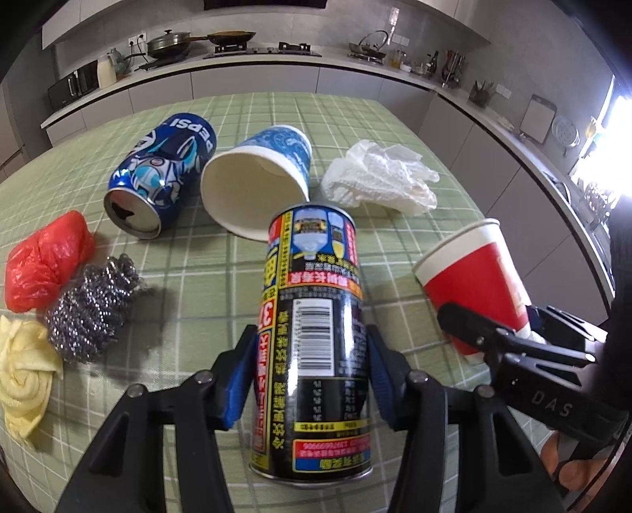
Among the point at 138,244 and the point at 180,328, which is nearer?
the point at 180,328

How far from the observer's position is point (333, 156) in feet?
0.817

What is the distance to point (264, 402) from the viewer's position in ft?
0.271

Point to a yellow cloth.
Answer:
(24, 383)

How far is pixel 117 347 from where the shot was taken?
115 mm

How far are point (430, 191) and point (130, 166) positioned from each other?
23.6cm

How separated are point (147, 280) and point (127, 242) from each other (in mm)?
48

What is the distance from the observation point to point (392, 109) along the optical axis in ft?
4.422

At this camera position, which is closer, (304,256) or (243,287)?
(304,256)

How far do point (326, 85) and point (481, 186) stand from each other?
1.122m

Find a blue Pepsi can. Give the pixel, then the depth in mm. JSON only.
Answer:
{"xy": [162, 174], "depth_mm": 133}

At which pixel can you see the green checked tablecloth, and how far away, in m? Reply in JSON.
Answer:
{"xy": [205, 300], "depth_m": 0.143}

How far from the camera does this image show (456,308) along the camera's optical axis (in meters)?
0.120

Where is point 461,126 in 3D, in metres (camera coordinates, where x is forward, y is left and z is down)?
(1.095, -0.972, -0.910)

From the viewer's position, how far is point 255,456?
0.238ft

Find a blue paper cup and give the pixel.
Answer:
(257, 182)

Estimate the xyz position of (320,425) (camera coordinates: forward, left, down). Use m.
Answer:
(0.072, -0.004, 0.055)

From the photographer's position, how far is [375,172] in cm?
16.1

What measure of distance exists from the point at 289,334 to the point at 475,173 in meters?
1.558

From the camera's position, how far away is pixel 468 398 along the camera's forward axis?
64 mm

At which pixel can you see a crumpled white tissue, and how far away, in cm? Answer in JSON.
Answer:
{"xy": [379, 178], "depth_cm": 15.9}

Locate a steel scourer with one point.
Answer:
(95, 308)

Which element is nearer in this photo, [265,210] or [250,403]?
[250,403]
